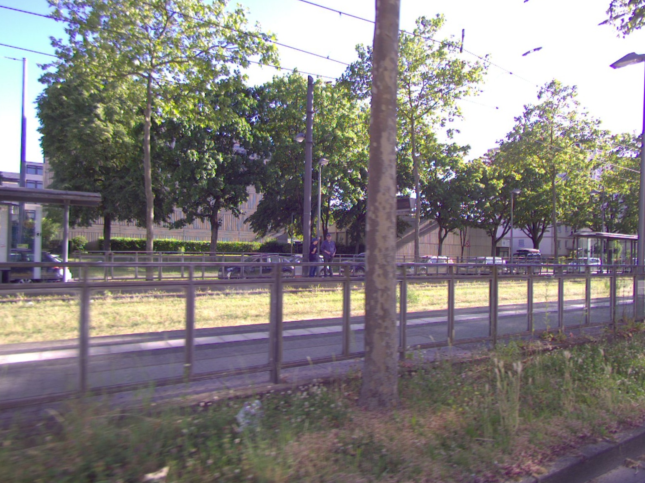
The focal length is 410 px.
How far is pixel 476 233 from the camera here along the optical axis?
5893cm

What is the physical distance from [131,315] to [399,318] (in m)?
5.91

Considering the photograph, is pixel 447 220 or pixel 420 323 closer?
pixel 420 323

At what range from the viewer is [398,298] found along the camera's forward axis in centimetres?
397

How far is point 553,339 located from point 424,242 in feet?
159

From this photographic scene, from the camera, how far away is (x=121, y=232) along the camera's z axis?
146 ft

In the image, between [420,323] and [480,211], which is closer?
[420,323]

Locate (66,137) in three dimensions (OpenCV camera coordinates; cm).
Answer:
(-1992, -780, 3138)

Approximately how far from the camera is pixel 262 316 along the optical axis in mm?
8086

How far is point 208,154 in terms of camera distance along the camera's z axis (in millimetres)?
24473

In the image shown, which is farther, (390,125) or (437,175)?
(437,175)

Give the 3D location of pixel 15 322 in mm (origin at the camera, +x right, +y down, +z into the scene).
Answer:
(-5260, 1334, 6846)

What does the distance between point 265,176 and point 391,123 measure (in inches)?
1048

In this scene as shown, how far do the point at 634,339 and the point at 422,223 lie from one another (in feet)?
156

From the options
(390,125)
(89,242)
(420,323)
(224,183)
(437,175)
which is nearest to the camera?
(390,125)

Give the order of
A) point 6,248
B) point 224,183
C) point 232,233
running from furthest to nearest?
point 232,233 → point 224,183 → point 6,248

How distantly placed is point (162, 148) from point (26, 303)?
901 inches

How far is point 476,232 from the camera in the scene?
193 ft

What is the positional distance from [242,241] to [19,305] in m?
42.5

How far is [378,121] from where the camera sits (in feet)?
10.5

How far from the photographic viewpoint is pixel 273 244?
53.4m

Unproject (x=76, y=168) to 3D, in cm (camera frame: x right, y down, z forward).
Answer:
(-1944, -553, 3179)

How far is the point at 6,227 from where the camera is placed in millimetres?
11526
